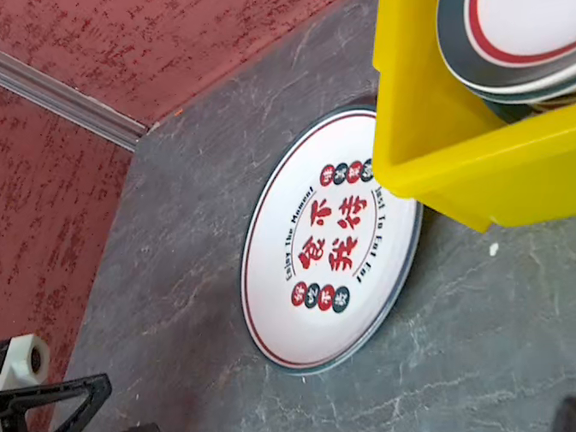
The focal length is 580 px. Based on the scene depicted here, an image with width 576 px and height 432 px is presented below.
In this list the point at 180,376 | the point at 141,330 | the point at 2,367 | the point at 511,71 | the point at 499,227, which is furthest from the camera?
the point at 141,330

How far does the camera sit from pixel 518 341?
0.33 metres

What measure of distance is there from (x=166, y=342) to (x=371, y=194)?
0.995ft

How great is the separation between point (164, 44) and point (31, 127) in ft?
0.95

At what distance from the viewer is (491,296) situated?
13.66 inches

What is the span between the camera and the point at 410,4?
34.4cm

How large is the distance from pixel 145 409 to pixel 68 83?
519 mm

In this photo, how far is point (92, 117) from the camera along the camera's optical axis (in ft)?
3.07

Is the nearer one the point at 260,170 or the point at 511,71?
the point at 511,71

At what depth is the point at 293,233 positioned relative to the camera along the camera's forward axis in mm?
507

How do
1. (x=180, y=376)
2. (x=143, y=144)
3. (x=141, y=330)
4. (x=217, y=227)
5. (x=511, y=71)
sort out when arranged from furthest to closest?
(x=143, y=144), (x=141, y=330), (x=217, y=227), (x=180, y=376), (x=511, y=71)

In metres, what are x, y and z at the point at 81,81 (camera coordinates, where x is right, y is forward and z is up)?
(-0.334, 0.893, 0.205)

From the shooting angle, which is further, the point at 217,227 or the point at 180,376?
the point at 217,227

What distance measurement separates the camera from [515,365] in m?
0.32

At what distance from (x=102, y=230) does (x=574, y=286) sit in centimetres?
78.0

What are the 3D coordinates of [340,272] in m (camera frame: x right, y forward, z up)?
(0.038, 0.446, -0.036)

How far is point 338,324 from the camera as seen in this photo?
16.67 inches

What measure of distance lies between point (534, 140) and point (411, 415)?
188 millimetres

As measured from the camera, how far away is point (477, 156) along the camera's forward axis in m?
0.26

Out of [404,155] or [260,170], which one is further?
[260,170]

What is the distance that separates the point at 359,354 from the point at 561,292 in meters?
0.14

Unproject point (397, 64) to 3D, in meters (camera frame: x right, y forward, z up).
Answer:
(0.062, 0.324, 0.082)

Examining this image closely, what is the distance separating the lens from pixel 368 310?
1.306 feet
